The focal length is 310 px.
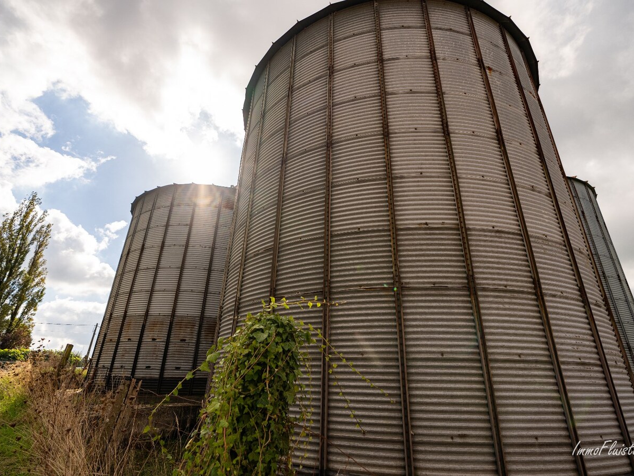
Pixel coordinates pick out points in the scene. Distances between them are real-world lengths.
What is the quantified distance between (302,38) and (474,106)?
6865mm

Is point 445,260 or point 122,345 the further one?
point 122,345

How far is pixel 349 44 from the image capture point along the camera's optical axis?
9.89 m

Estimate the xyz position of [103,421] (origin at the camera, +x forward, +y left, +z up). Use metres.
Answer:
(6.40, 4.31, -3.72)

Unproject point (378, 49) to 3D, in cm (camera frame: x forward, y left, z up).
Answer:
(930, -184, 565)

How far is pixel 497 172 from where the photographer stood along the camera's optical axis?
757cm

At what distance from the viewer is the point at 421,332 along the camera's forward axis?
6026 mm

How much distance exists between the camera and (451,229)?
680 centimetres

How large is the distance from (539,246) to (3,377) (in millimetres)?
20639

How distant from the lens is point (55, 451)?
5369mm

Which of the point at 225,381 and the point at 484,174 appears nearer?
the point at 225,381

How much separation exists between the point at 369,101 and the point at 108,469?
9.54 m

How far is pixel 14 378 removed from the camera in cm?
1285

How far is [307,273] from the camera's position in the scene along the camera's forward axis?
7.42 metres

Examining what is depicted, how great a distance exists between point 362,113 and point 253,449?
7995 mm

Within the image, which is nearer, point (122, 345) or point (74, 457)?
point (74, 457)

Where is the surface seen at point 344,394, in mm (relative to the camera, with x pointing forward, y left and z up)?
(6170, -555, -3112)

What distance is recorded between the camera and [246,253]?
9.35 meters

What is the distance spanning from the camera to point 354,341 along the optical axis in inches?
249

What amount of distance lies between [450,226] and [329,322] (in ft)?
11.1

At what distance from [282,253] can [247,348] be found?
4.95 meters

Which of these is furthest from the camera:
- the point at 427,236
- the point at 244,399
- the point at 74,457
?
the point at 427,236

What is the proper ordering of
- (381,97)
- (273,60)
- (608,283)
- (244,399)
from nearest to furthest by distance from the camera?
1. (244,399)
2. (381,97)
3. (273,60)
4. (608,283)
